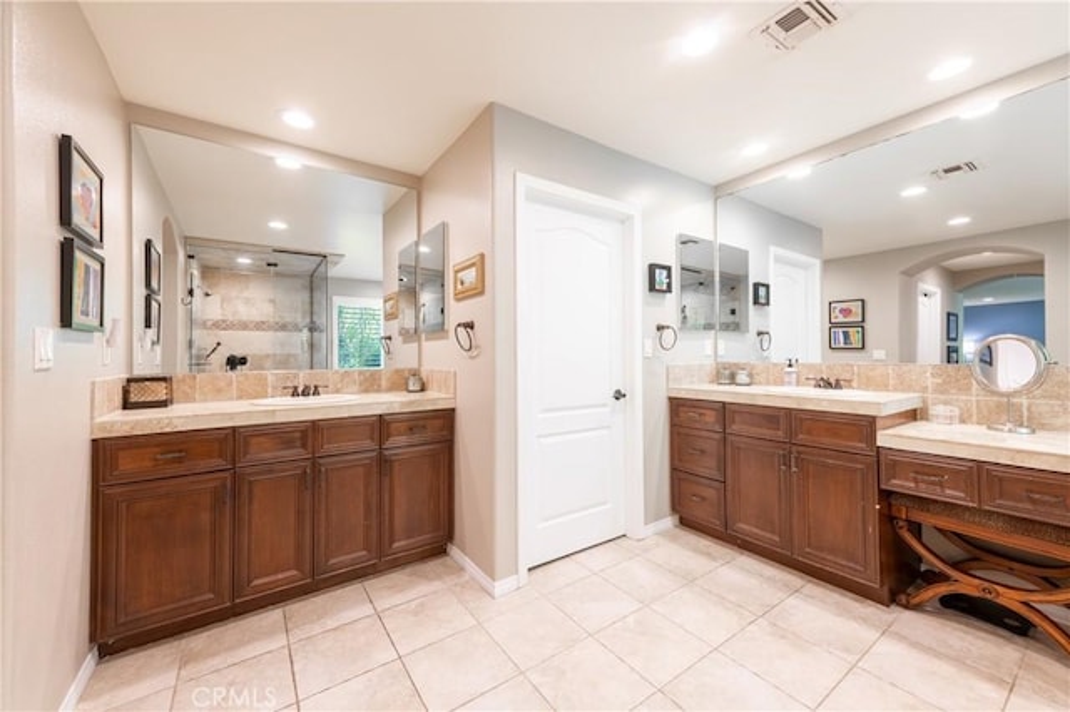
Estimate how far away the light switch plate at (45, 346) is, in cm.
134.2
